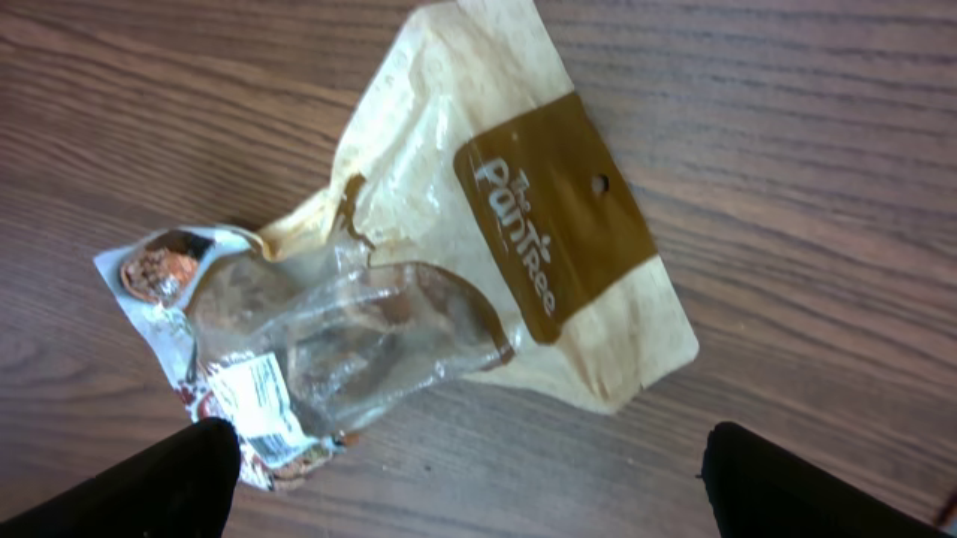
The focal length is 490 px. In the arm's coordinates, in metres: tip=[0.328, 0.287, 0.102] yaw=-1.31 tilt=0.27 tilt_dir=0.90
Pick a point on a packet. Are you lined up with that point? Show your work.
Packet: at (464, 266)
Going straight down, the gripper lands at: (508, 334)
Gap right in the picture: about -0.016 m
Gap up in the picture: about 0.021 m
Picture right, in the arm's axes = (cos(yaw), sin(yaw)) = (cos(-1.31), sin(-1.31)) = (0.258, -0.966)
Picture up, in the arm's axes = (-sin(yaw), cos(yaw)) = (0.966, 0.258)
Move = gap right * picture right + gap up * picture up = -0.016 * (0.258, -0.966) + 0.021 * (0.966, 0.258) = (0.016, 0.021) m
Goal = tip + move = (0.328, 0.287) + (0.016, 0.021) = (0.344, 0.308) m
Length of the move = sqrt(0.016^2 + 0.021^2) = 0.026 m
Lined up (within 0.02 m)? 0.026 >= 0.02, so no
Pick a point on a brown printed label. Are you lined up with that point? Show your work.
Brown printed label: at (557, 214)
Going straight down, the gripper lands at: (508, 334)
Gap right in the picture: about 0.014 m
Gap up in the picture: about 0.038 m
Picture right, in the arm's axes = (cos(yaw), sin(yaw)) = (cos(-1.31), sin(-1.31)) = (0.258, -0.966)
Picture up, in the arm's axes = (-sin(yaw), cos(yaw)) = (0.966, 0.258)
Move = gap right * picture right + gap up * picture up = 0.014 * (0.258, -0.966) + 0.038 * (0.966, 0.258) = (0.040, -0.004) m
Goal = tip + move = (0.328, 0.287) + (0.040, -0.004) = (0.368, 0.283) m
Length of the move = sqrt(0.040^2 + (-0.004)^2) = 0.040 m
Lined up (within 0.02 m)? 0.040 >= 0.02, so no
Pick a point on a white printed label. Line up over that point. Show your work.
White printed label: at (247, 383)
Going straight down, the gripper lands at: (508, 334)
Gap right in the picture: about -0.107 m
Gap up in the picture: about -0.032 m
Picture right, in the arm's axes = (cos(yaw), sin(yaw)) = (cos(-1.31), sin(-1.31)) = (0.258, -0.966)
Picture up, in the arm's axes = (-sin(yaw), cos(yaw)) = (0.966, 0.258)
Move = gap right * picture right + gap up * picture up = -0.107 * (0.258, -0.966) + (-0.032) * (0.966, 0.258) = (-0.059, 0.095) m
Goal = tip + move = (0.328, 0.287) + (-0.059, 0.095) = (0.269, 0.382) m
Length of the move = sqrt((-0.059)^2 + 0.095^2) = 0.112 m
Lined up before the move (within 0.02 m)? 0.112 >= 0.02, so no
